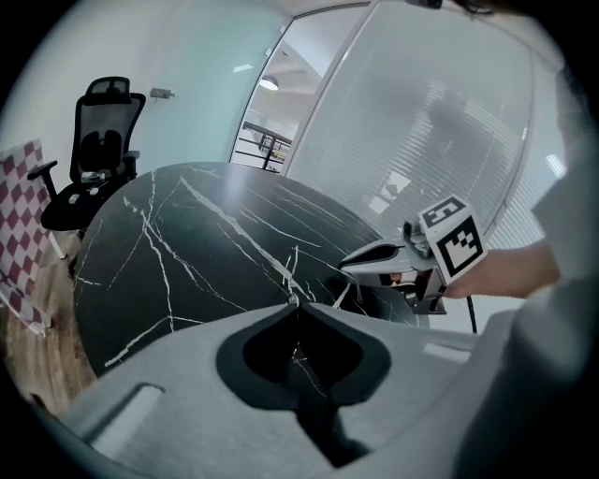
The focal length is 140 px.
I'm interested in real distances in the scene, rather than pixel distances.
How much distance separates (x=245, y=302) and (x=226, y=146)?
172.1 cm

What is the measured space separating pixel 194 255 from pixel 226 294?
0.204 ft

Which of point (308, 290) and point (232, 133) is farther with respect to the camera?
point (232, 133)

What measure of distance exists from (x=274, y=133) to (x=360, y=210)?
199.0cm

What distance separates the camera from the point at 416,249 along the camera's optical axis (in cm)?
14.5

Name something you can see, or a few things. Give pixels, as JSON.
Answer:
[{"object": "checkered board", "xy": [22, 216]}, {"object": "black office chair", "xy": [98, 140]}]

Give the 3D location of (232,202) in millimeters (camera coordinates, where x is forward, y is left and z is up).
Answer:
(270, 139, 72)

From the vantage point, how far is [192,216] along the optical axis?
0.187 metres

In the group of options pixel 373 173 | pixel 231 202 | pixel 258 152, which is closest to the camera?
pixel 231 202

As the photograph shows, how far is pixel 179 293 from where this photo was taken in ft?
0.338

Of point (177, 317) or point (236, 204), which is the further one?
point (236, 204)

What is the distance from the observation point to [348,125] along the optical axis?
627 mm

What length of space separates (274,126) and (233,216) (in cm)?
255.4

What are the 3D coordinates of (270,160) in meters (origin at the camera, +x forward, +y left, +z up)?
(2.115, 0.478, 1.257)

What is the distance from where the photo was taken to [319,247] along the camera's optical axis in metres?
0.277

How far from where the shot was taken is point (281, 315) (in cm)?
8.6

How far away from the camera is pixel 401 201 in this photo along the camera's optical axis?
0.558 meters

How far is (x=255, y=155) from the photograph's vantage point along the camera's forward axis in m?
1.904
